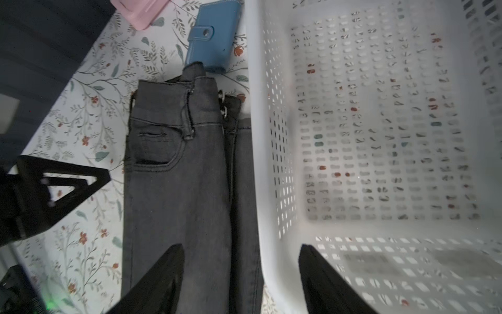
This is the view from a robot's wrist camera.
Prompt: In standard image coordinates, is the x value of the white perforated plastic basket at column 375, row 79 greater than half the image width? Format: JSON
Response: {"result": "yes"}

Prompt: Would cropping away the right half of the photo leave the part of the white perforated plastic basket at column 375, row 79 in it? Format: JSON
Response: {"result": "no"}

